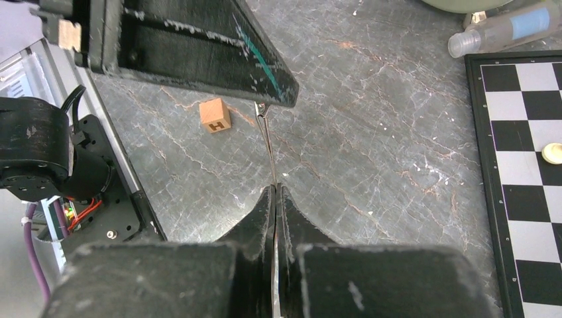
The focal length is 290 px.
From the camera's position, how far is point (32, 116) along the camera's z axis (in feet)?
0.870

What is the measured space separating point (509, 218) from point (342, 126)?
19.1 centimetres

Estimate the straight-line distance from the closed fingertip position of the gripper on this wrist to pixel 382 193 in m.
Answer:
0.207

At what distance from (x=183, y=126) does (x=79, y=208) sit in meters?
0.166

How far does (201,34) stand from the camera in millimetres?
120

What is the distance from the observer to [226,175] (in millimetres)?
357

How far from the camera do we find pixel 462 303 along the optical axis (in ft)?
0.096

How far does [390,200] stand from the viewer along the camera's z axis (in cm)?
31.6

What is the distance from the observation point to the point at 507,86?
1.036 feet

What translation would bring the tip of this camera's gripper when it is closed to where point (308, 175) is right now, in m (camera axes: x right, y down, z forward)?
(0.036, 0.002, 0.190)

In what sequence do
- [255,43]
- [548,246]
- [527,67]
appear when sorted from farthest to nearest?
1. [527,67]
2. [548,246]
3. [255,43]

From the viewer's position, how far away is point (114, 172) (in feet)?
1.210

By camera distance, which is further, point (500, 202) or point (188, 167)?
point (188, 167)

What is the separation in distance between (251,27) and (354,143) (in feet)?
0.799

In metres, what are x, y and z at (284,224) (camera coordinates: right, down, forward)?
(0.002, 0.021, 0.091)

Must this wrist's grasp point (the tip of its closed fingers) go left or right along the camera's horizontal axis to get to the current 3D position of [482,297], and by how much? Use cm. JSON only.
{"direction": "right", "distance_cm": 2.3}

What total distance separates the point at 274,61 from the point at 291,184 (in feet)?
0.723

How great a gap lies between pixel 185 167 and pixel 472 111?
1.165ft

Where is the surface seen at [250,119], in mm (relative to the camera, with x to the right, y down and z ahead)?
(-38, -53, 377)

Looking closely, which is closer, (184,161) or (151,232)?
(151,232)

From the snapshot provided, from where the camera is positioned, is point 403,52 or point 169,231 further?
point 403,52

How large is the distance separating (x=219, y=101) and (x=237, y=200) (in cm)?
12.6

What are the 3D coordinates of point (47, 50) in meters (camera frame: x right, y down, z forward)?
(-0.397, -0.188, 0.486)

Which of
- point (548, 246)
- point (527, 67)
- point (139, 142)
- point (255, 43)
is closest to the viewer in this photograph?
point (255, 43)

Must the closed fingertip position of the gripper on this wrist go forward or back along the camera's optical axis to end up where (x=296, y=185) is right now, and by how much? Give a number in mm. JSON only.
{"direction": "forward", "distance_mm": 189}

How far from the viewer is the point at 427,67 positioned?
0.361 metres

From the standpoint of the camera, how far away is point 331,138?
1.149 feet
